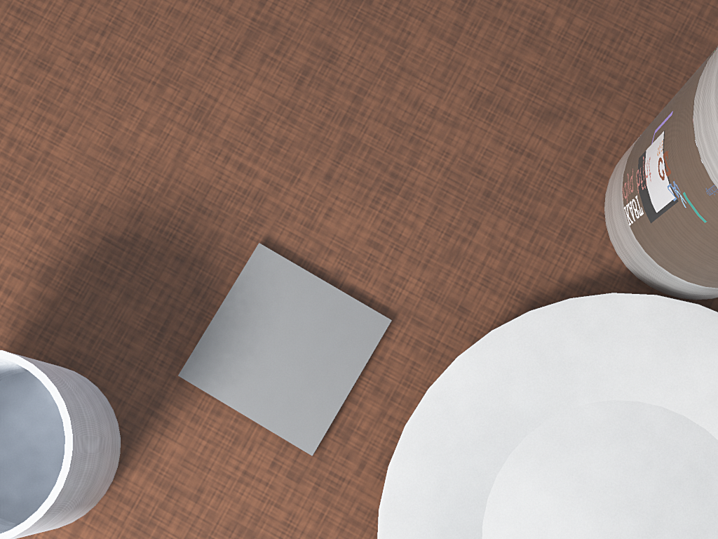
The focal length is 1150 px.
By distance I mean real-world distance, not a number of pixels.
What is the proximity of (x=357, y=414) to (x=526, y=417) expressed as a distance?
0.080 m

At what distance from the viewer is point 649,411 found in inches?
21.50

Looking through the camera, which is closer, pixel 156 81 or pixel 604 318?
pixel 604 318

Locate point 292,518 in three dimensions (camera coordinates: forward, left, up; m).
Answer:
(0.543, 0.031, -0.118)

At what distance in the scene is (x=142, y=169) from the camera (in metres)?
0.570

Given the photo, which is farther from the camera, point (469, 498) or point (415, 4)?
point (415, 4)

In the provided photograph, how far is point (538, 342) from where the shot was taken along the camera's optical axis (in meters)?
0.540

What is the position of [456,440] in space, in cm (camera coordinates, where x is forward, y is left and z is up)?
(53.6, -4.6, -8.0)

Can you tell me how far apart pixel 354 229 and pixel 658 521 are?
0.200 meters

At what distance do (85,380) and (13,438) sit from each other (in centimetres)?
4.5

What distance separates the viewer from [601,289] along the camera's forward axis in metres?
0.559

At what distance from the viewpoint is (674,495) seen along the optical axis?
540 mm

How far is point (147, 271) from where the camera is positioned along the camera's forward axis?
1.844ft

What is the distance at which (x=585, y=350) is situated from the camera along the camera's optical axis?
21.36 inches

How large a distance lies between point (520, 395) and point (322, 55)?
0.195 m

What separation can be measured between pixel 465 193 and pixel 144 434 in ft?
0.638

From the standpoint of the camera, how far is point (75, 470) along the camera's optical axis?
468 millimetres

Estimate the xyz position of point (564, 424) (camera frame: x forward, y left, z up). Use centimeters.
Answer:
(54.5, -9.7, -7.4)

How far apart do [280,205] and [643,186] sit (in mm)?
178

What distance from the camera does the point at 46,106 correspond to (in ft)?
1.888
